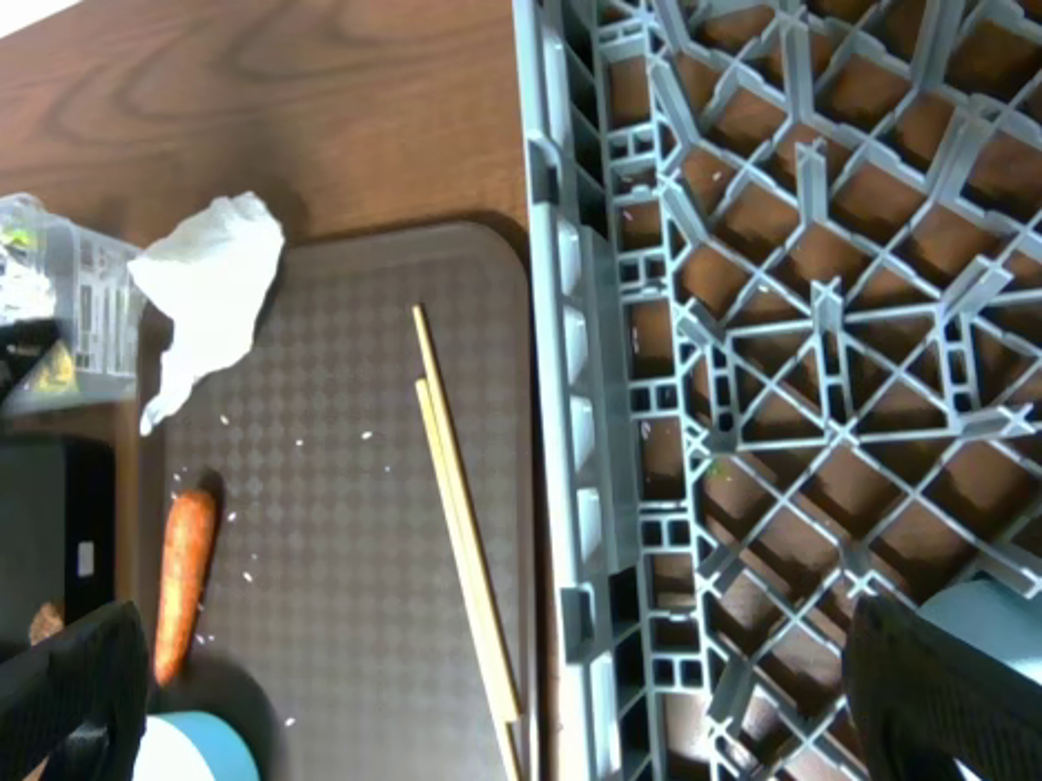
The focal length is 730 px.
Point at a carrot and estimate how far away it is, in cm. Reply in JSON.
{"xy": [192, 510], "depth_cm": 47.4}
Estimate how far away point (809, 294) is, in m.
0.35
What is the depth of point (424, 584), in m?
0.42
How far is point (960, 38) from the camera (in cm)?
32.2
